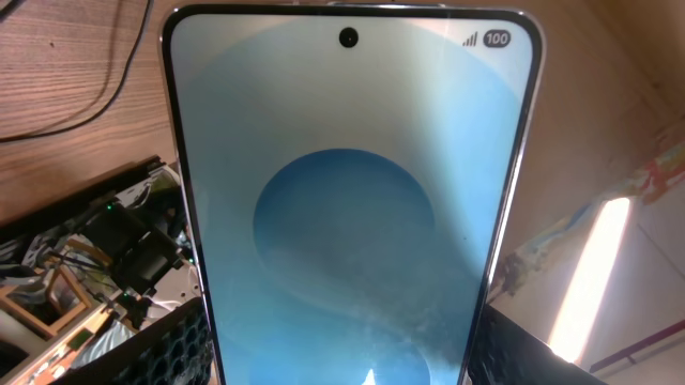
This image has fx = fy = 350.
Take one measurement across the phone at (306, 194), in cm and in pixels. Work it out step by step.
Actual size ≈ 7.0 cm
Endpoints: (185, 194), (511, 194)
Size in pixels = 511 - 185 = 326 px
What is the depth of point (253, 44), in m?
0.063
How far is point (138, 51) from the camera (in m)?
0.328
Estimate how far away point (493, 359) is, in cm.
8.1
